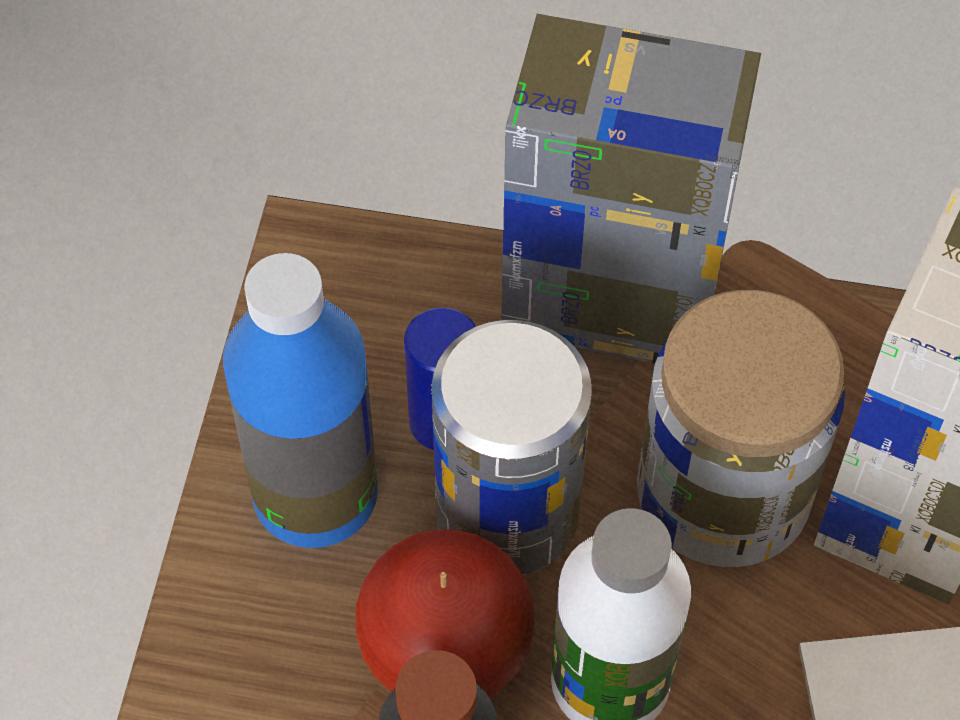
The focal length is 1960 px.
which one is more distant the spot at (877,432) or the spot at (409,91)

the spot at (409,91)

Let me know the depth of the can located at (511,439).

about 79.2 cm

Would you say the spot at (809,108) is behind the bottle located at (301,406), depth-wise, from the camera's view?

yes

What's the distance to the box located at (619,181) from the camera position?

about 83.3 cm

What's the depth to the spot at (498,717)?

about 86.0 cm

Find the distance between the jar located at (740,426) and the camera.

about 79.8 cm

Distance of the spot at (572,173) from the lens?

about 83.5 cm

